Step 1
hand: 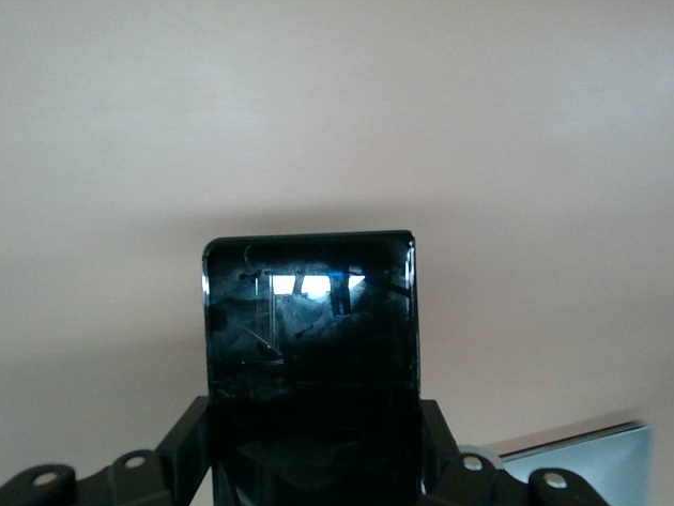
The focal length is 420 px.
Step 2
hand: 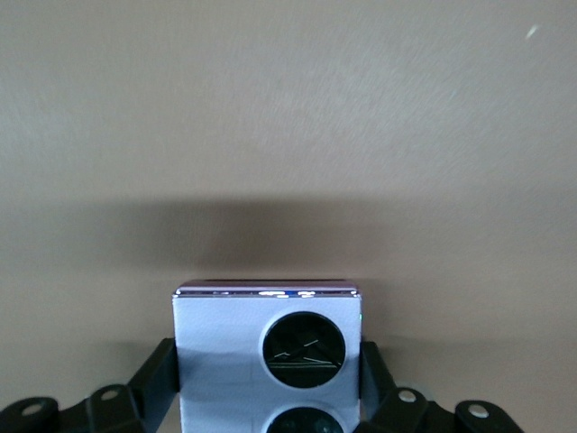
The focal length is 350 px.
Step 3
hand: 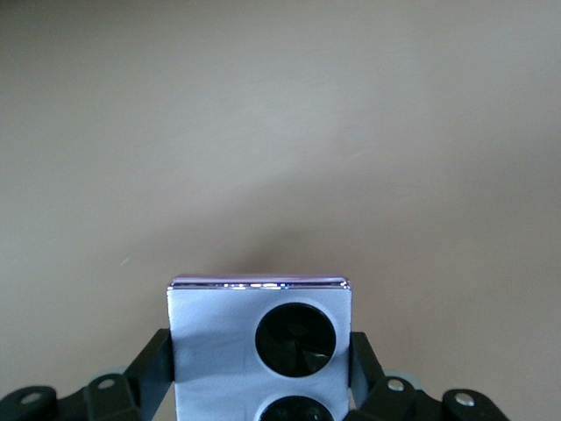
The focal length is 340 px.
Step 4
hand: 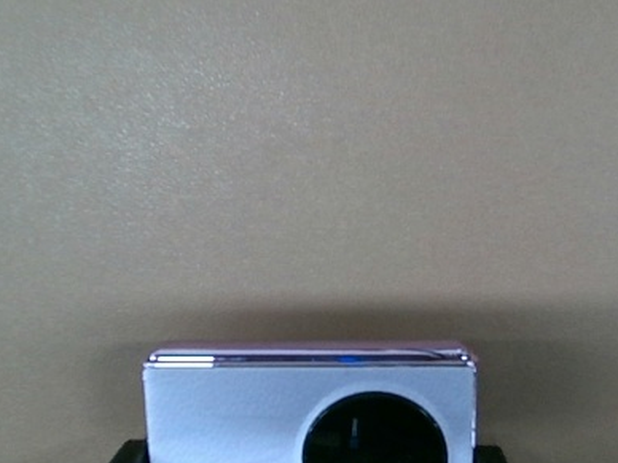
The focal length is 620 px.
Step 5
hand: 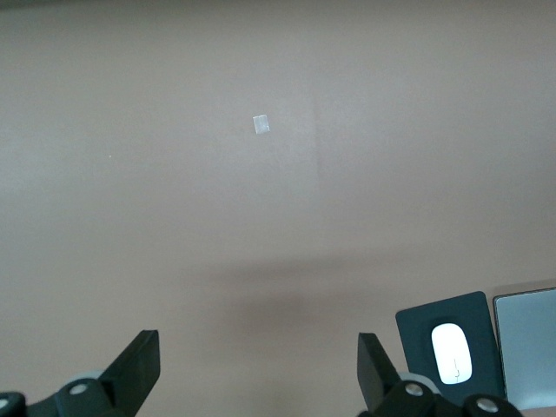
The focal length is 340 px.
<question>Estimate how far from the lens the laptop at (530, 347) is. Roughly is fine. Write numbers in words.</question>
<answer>Fifty-nine centimetres.</answer>
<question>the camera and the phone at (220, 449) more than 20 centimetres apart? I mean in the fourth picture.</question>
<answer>No.</answer>
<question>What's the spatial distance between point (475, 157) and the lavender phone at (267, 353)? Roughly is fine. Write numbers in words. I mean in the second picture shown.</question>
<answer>Eleven centimetres.</answer>
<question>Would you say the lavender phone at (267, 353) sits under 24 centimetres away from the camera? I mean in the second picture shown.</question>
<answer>Yes.</answer>
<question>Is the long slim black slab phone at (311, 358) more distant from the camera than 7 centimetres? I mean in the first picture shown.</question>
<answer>Yes.</answer>
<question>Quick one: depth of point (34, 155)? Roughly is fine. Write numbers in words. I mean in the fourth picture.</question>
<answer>Sixteen centimetres.</answer>
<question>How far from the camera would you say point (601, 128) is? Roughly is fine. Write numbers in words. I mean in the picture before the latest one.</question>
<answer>Sixteen centimetres.</answer>
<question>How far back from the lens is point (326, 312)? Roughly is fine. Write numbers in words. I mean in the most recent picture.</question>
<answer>Sixty-one centimetres.</answer>
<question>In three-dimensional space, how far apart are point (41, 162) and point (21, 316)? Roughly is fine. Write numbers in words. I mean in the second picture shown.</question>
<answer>Seven centimetres.</answer>
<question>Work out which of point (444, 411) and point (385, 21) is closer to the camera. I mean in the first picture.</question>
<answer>Point (385, 21).</answer>
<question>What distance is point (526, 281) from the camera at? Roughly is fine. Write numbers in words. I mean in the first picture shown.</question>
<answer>Thirty-eight centimetres.</answer>
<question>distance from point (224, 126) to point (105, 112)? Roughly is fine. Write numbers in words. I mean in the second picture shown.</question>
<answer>Five centimetres.</answer>
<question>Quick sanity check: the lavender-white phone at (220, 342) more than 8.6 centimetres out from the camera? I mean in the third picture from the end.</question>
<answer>Yes.</answer>
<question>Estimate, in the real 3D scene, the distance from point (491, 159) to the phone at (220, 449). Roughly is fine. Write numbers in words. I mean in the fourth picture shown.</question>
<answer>Ten centimetres.</answer>
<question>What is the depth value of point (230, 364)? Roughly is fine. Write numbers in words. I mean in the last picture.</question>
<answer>Sixty-three centimetres.</answer>
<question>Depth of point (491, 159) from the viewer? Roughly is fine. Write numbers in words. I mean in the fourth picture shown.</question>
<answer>Sixteen centimetres.</answer>
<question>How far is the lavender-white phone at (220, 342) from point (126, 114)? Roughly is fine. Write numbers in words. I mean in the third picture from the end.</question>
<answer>Twenty-nine centimetres.</answer>
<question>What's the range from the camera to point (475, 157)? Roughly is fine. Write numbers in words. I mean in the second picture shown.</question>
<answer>Fourteen centimetres.</answer>
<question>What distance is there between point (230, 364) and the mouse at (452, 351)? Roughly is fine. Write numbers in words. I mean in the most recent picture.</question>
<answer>Forty centimetres.</answer>
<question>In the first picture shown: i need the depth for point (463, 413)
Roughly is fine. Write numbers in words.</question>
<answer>Forty centimetres.</answer>
